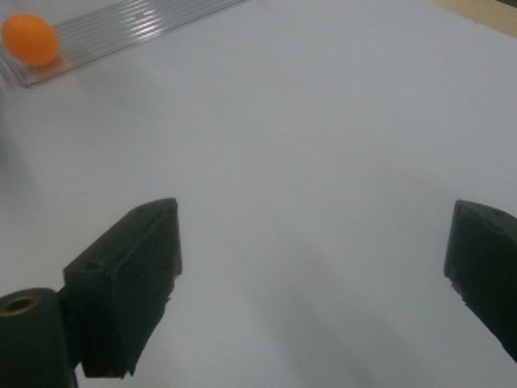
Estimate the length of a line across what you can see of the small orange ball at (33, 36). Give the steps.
Real span ≈ 3.9 cm
Edges: (14, 56), (47, 23)
Apparent span = sqrt((47 - 14)^2 + (56 - 23)^2) = 47 px
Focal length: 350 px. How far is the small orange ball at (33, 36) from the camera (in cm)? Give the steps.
Depth = focal length * real span / apparent span = 350 * 3.9 / 47 = 29.0 cm
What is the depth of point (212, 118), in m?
0.265
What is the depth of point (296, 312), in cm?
17.7
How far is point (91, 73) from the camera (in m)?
0.307
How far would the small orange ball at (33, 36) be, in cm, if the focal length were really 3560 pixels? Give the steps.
Depth = focal length * real span / apparent span = 3560 * 3.9 / 47 = 295.4 cm
